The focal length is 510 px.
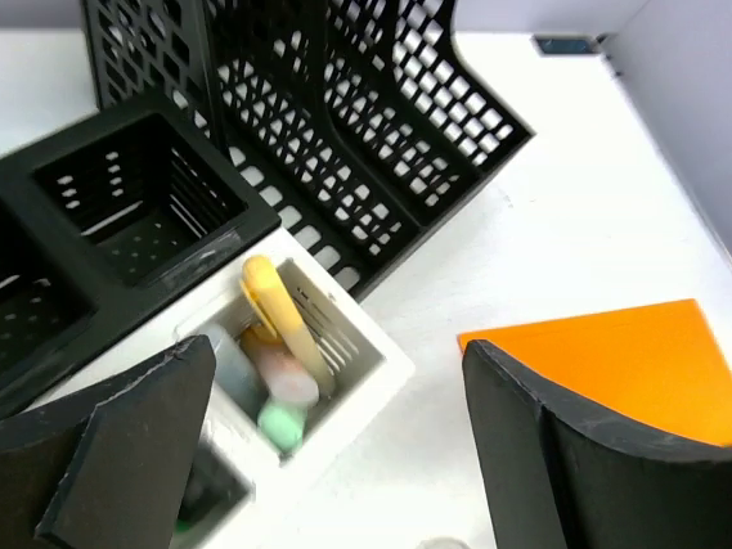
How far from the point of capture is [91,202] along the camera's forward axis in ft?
0.988

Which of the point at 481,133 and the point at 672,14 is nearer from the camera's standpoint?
the point at 481,133

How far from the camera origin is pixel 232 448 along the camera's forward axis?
221 mm

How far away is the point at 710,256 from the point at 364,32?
0.493 m

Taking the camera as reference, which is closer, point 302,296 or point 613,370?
point 302,296

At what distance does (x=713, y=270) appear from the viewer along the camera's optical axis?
23.65 inches

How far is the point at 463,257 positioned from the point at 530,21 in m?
0.373

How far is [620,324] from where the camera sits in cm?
51.1

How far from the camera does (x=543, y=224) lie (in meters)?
0.534

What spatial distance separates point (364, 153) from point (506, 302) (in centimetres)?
19.3

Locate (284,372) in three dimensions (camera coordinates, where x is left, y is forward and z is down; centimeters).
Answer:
(4.0, 24.8, 4.9)

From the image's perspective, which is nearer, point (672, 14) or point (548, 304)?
point (548, 304)

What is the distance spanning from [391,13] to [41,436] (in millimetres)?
379

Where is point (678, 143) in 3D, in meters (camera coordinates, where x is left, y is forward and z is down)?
(-0.426, 0.699, -0.179)

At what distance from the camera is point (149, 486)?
10.6 centimetres

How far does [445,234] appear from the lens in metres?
0.483

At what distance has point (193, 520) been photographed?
221mm

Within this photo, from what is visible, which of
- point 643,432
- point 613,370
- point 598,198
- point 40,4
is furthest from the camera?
point 598,198

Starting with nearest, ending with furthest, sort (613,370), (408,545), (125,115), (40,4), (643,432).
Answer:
(643,432), (125,115), (408,545), (40,4), (613,370)

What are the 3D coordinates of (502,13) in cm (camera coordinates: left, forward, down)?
(-16.6, 62.4, -31.7)

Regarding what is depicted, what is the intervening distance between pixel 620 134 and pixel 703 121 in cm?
12.0

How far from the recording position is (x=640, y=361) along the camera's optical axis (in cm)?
49.9

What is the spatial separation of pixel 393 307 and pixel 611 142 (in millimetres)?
398
